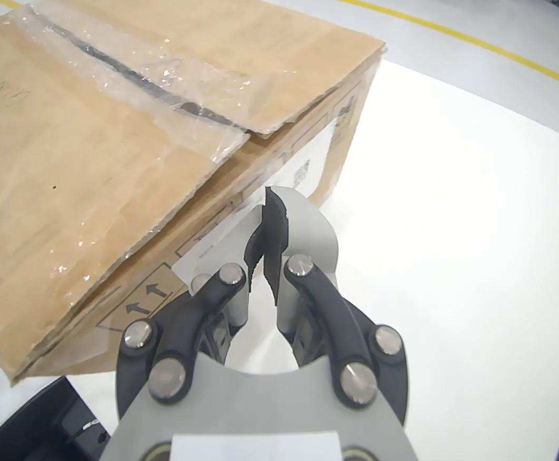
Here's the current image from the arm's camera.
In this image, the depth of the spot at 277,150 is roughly 5 inches.
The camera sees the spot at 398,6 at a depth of 68 inches.
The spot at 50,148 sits 5 inches from the camera.
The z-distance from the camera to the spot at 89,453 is 19 inches.
